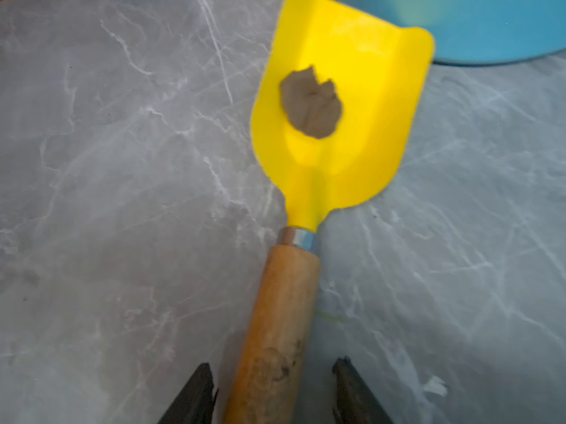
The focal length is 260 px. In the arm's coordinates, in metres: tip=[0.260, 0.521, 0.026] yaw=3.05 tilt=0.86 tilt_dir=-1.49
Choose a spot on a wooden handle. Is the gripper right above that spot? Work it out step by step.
Wooden handle: at (282, 315)
Going straight down, the gripper lands at: (277, 376)
Gap right in the image ≈ 0.004 m
Gap up in the image ≈ 0.019 m
Image right, in the arm's axes = (cos(yaw), sin(yaw)) = (cos(3.05), sin(3.05)) = (-0.996, 0.091)
Image up, in the arm's axes = (-sin(yaw), cos(yaw)) = (-0.091, -0.996)
Move = gap right × image right + gap up × image up = 0.004 × (-0.996, 0.091) + 0.019 × (-0.091, -0.996) = (-0.006, -0.019) m
Goal = tip + move = (0.260, 0.521) + (-0.006, -0.019) = (0.254, 0.502) m
Distance to move = √((-0.006)² + (-0.019)²) = 0.01992 m
Lined up (within 0.02 m)? 0.01992 < 0.02, so yes
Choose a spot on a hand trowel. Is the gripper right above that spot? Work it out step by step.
Hand trowel: at (338, 133)
Going straight down, the gripper lands at: (277, 376)
Gap right in the image ≈ 0.029 m
Gap up in the image ≈ 0.095 m
Image right, in the arm's axes = (cos(yaw), sin(yaw)) = (cos(3.05), sin(3.05)) = (-0.996, 0.091)
Image up, in the arm's axes = (-sin(yaw), cos(yaw)) = (-0.091, -0.996)
Move = gap right × image right + gap up × image up = 0.029 × (-0.996, 0.091) + 0.095 × (-0.091, -0.996) = (-0.038, -0.092) m
Goal = tip + move = (0.260, 0.521) + (-0.038, -0.092) = (0.222, 0.429) m
Distance to move = √((-0.038)² + (-0.092)²) = 0.100 m
Lined up (within 0.02 m)? 0.100 ≥ 0.02, so no
